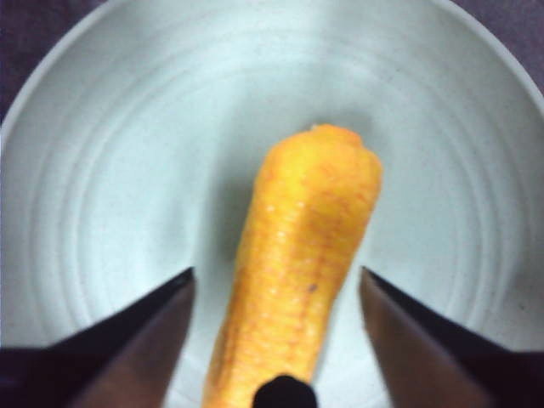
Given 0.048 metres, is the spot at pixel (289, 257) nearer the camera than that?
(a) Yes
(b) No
b
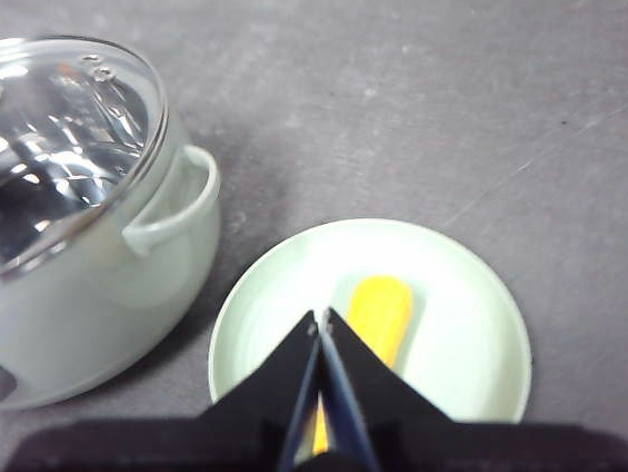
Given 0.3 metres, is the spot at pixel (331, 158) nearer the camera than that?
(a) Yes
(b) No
b
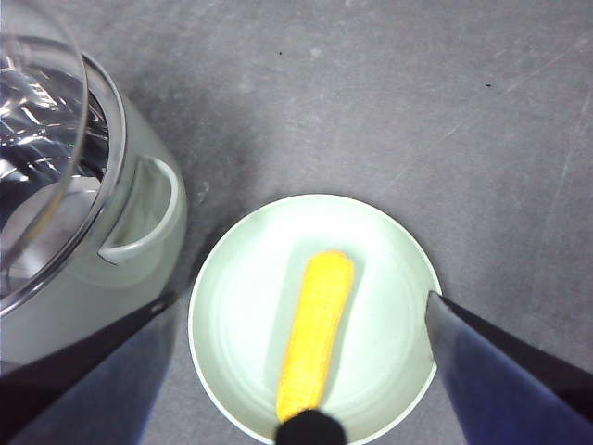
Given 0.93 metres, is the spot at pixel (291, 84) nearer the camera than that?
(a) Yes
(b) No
a
